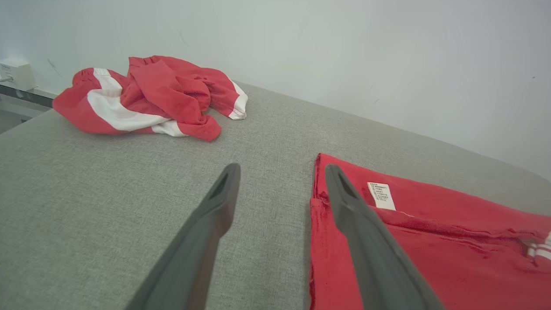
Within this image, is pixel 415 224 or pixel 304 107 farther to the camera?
pixel 304 107

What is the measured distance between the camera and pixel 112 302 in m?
0.129

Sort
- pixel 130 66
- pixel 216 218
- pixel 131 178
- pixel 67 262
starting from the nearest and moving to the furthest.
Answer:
pixel 216 218 → pixel 67 262 → pixel 131 178 → pixel 130 66

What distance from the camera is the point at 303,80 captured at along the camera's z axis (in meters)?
0.605

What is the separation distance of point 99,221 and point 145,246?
0.151 ft

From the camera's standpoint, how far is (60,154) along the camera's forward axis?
0.201 m

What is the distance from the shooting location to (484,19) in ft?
1.570

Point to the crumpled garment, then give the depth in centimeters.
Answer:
[148, 93], 23.0 centimeters

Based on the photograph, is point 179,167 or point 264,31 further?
point 264,31

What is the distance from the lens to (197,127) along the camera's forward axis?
238 millimetres

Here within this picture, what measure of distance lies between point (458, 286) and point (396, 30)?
563 millimetres

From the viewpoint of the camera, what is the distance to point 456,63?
0.536m

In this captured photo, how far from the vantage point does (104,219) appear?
0.164m

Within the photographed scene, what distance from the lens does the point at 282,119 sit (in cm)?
33.4

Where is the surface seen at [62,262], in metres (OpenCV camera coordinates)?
(-0.151, 0.077, 0.137)

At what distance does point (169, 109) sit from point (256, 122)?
117mm

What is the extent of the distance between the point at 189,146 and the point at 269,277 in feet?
0.533

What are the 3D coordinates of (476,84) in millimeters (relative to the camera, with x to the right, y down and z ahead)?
(548, -195, 555)
